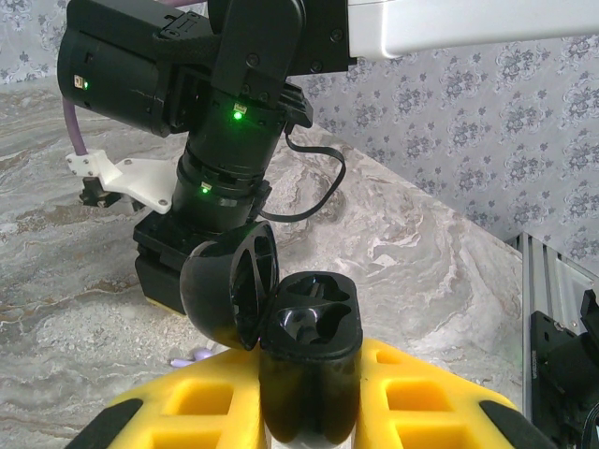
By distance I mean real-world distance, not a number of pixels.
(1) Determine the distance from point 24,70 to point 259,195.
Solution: 436 mm
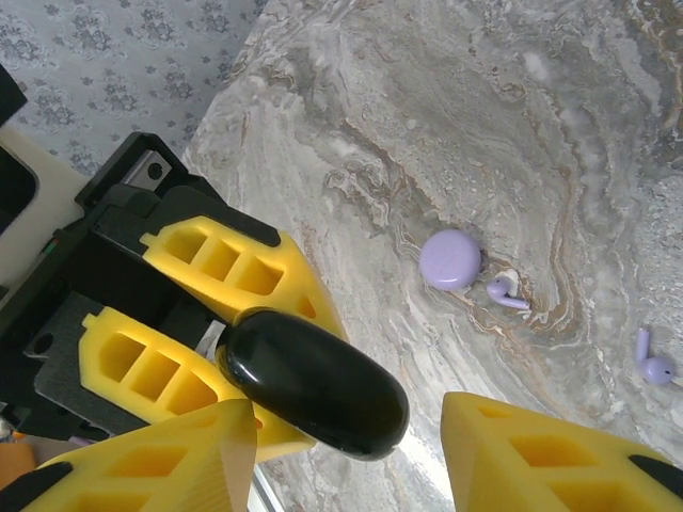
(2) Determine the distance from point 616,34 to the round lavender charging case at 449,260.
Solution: 207 mm
